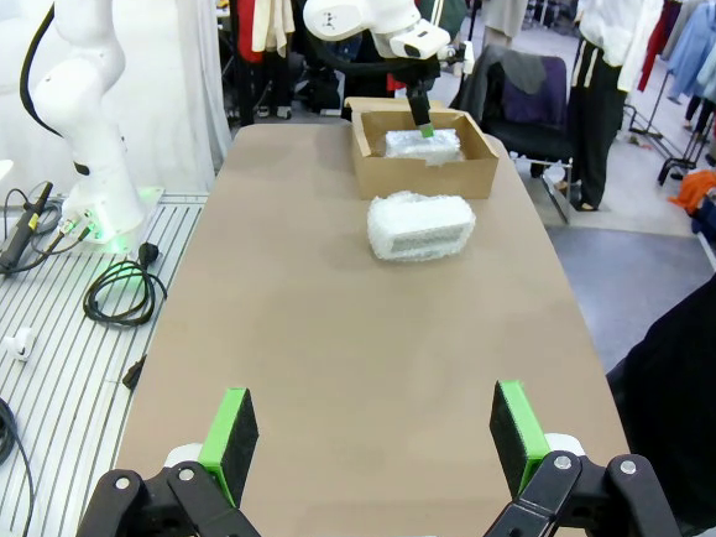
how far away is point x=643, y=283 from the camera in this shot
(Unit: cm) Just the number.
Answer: 197.0
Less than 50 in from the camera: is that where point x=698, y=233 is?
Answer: Nope.
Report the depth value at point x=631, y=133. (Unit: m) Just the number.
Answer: 3.231
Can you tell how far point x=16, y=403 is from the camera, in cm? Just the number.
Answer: 57.5
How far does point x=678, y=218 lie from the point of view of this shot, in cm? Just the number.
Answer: 241.4
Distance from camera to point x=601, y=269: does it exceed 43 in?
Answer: Yep.
